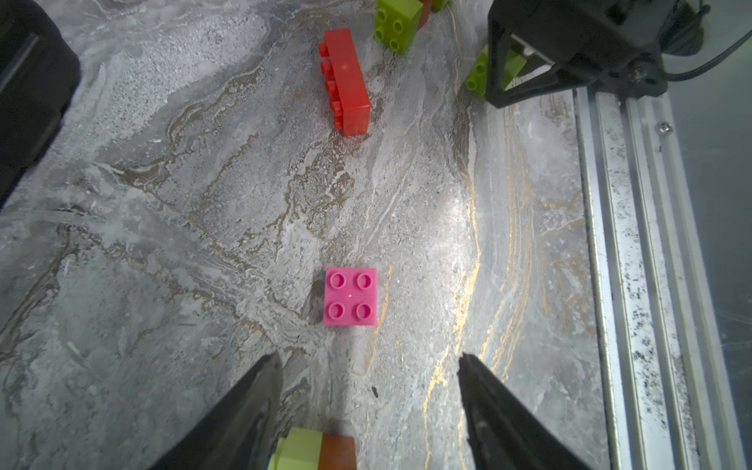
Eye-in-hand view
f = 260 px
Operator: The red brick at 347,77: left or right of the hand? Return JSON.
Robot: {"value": "left"}
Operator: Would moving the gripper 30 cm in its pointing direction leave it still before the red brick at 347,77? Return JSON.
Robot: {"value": false}
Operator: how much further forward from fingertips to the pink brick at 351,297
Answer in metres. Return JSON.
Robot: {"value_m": 0.057}
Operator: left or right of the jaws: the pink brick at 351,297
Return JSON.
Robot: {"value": "left"}
